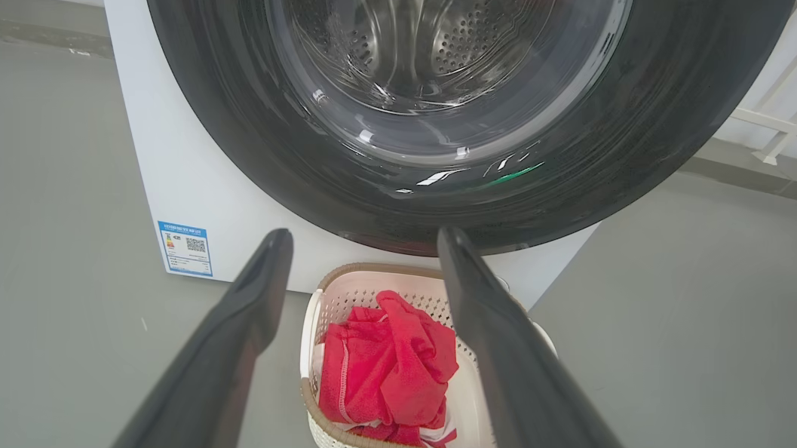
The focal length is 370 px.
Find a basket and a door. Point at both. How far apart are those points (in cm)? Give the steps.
Basket: at (341, 292), depth ≈ 52.4 cm
Door: at (674, 103), depth ≈ 31.4 cm
Offset across the image ≈ 37.6 cm
Depth offset = 52.4 - 31.4 = 21.0 cm
Total distance = √(offset across the image² + depth offset²) = √(37.6² + 21.0²) = 43.1 cm
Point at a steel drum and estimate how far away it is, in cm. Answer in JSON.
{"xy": [424, 29], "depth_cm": 41.8}
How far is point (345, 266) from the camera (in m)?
0.53
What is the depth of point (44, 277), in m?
0.58
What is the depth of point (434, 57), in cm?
43.4
